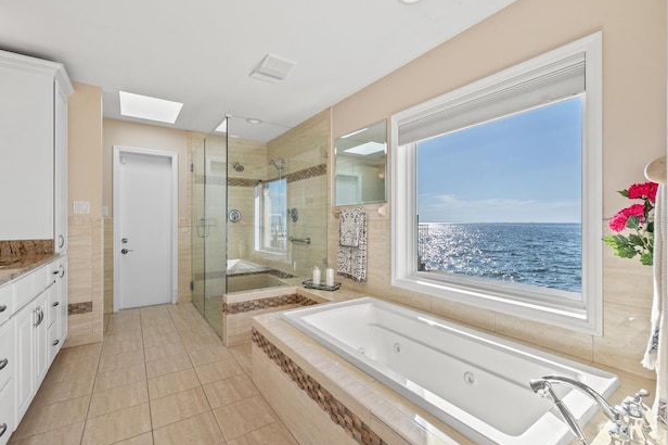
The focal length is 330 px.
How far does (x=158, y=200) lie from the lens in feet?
13.8

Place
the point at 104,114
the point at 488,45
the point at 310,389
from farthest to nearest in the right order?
the point at 104,114
the point at 488,45
the point at 310,389

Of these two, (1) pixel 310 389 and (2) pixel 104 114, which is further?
(2) pixel 104 114

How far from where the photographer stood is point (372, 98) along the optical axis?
113 inches

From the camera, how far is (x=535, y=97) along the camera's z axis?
1788mm

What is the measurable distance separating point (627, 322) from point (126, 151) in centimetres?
468

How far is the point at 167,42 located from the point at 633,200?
2823mm

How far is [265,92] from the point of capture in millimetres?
3039

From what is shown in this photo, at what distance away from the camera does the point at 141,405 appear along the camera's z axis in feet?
6.67

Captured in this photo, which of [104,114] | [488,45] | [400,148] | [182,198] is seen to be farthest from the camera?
[182,198]

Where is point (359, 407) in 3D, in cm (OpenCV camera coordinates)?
(10, 73, 128)

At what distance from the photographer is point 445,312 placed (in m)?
2.24

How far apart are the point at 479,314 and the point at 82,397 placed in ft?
8.51

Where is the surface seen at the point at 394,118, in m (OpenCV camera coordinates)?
(0.49, -0.84, 2.62)

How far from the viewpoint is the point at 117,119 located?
3.81m

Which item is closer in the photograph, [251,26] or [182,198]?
[251,26]

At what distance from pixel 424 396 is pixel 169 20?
2.45 metres

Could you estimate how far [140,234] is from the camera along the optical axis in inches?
161

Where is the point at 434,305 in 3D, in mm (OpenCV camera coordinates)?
(709, 587, 2312)

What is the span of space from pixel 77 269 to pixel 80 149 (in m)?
1.05

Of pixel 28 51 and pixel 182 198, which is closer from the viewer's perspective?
pixel 28 51

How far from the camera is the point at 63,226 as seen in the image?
2.60m

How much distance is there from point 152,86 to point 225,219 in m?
1.34
